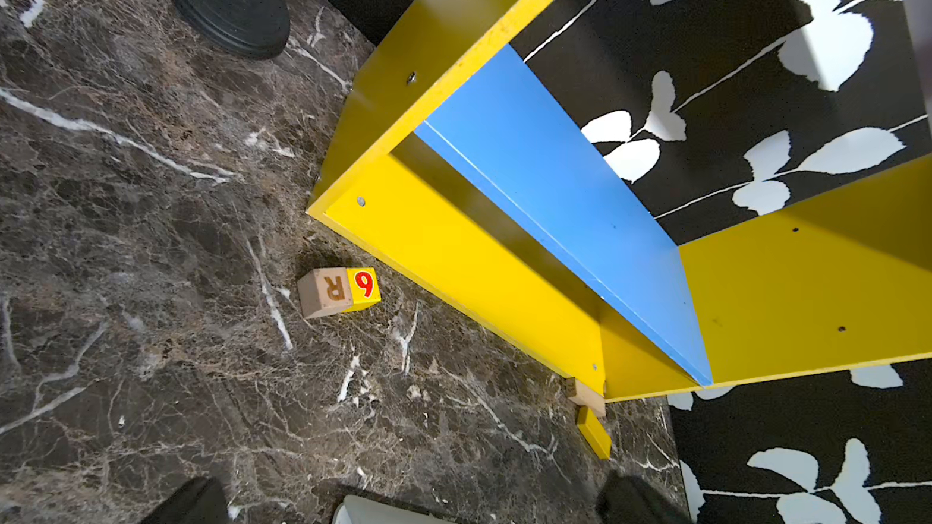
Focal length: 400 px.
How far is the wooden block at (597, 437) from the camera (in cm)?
51.4
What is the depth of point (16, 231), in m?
0.218
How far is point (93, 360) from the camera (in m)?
0.222
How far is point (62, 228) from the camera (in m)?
0.231
